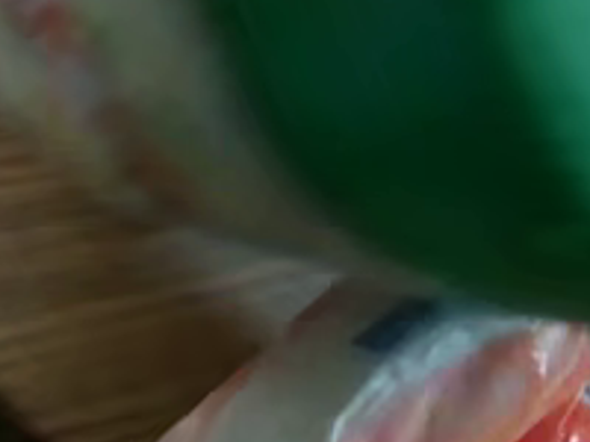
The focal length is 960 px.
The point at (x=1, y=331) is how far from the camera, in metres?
Roughly 0.112 m.
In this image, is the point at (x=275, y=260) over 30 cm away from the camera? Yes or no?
No.
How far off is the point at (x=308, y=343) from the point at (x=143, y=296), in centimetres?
Roughly 3.2 cm.
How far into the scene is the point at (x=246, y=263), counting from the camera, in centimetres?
Roughly 12.8 cm.
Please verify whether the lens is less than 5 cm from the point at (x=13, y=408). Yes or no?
No.
